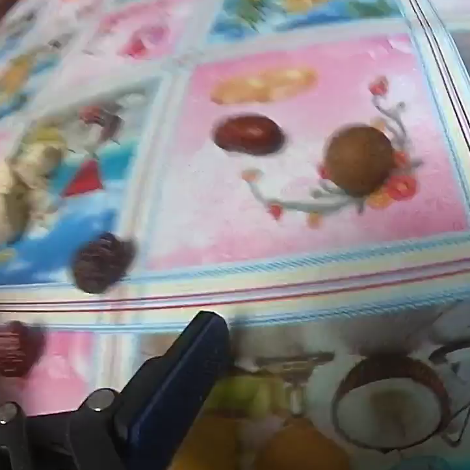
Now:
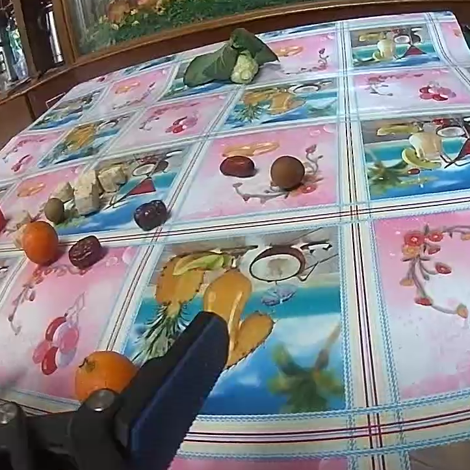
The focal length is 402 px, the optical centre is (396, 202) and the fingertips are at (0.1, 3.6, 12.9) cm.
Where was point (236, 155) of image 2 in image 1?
[247, 109]
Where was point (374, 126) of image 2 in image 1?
out of view
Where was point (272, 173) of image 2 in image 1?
[330, 159]
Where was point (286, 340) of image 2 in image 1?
out of view
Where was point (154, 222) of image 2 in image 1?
[109, 276]
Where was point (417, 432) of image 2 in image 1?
out of view
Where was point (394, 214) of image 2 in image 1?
out of view
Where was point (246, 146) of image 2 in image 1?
[256, 80]
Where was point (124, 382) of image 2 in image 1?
out of view
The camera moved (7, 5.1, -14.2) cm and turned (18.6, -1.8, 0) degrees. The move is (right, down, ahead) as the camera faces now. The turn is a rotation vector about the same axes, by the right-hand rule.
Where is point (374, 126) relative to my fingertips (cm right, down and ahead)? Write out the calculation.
In image 1: out of view, so can't triangulate
Depth by eye ≈ 35.7 cm
Right of the camera = (x - centre x) * depth / focal length = (374 - 396) * 35.7 / 402 = -2.0 cm
Down from the camera = (y - centre y) * depth / focal length = (126 - 202) * 35.7 / 402 = -6.7 cm
Offset = (right, down, depth) - fingertips = (-2.0, -6.7, 35.7) - (0.1, 3.6, 12.9) = (-2.1, -10.3, 22.8) cm
Is that point where the fingertips would close? no
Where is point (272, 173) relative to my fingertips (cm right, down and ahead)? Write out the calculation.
In image 1: (330, 159)
Lens distortion: small
Without the rotation = (330, 159) rotated by (-18.6, 1.8, 0) degrees = (342, 291)
Disparity in y = 291 - 173 = 118 px
Pixels from centre = 291 - 202 = 89 px
Depth = (focal length * move down - pixels from centre * move ahead) / disparity = (402 * 5.1 - 89 * (-14.2)) / 118 = (2050.2 - (-1263.8)) / 118 = 3314 / 118 = 28.1 cm
Right of the camera ≈ -9.0 cm
Down from the camera ≈ -2.1 cm
Offset = (right, down, depth) - fingertips = (-9.0, -2.1, 28.1) - (0.1, 3.6, 12.9) = (-9.1, -5.7, 15.2) cm
Is that point where the fingertips would close? no
